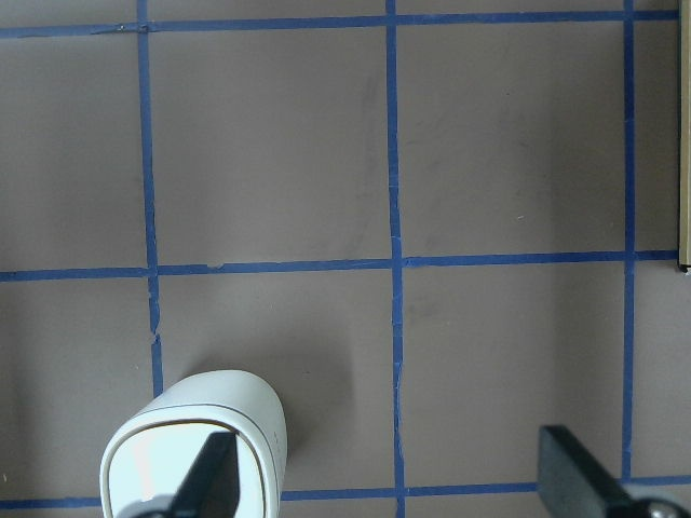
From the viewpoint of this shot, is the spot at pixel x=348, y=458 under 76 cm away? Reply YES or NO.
YES
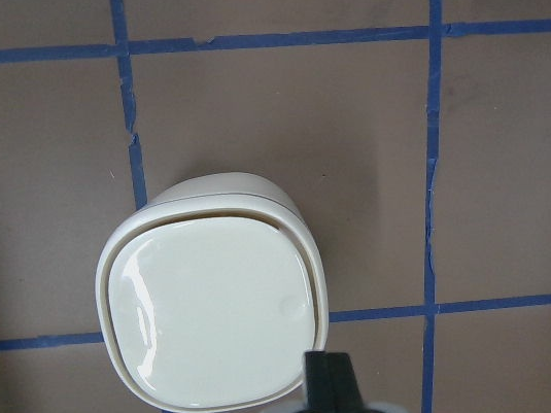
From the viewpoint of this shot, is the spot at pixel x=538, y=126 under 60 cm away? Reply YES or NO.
YES
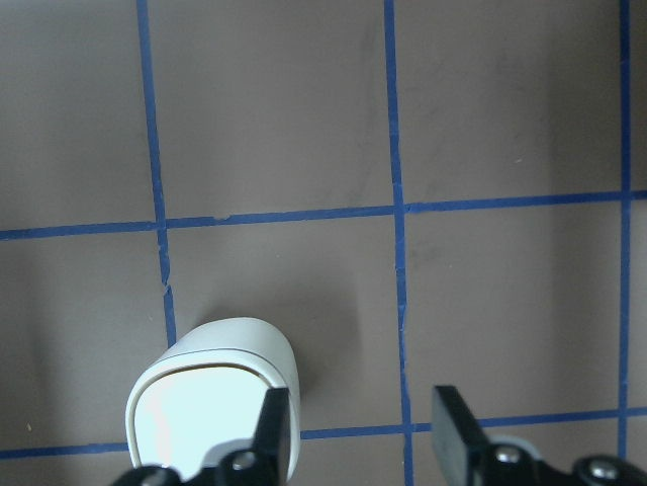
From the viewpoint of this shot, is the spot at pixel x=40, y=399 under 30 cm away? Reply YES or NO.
NO
